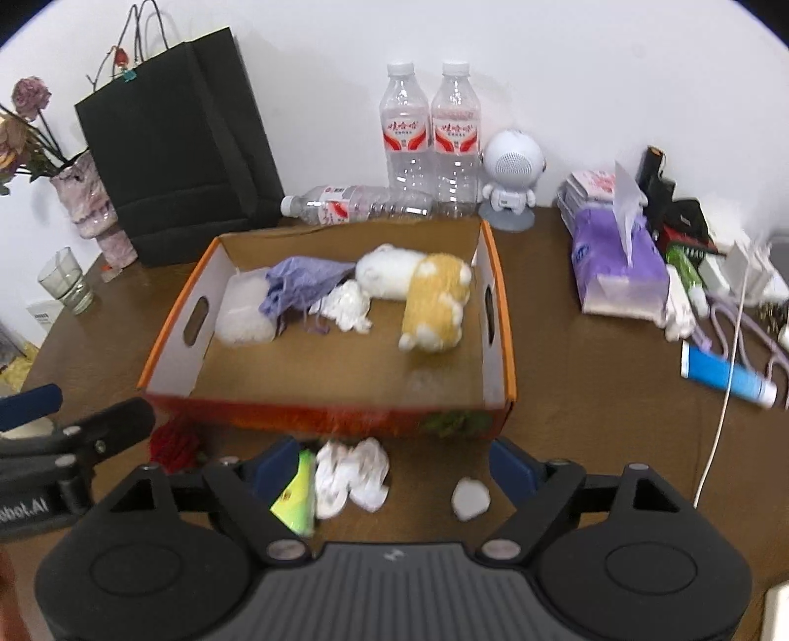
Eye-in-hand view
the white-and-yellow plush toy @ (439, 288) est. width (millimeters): 55
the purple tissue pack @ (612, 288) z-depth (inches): 12.8
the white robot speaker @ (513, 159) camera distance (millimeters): 387
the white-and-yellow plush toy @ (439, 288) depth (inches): 13.2
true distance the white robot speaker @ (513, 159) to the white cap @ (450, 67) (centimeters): 13.8
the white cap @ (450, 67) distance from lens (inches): 12.8
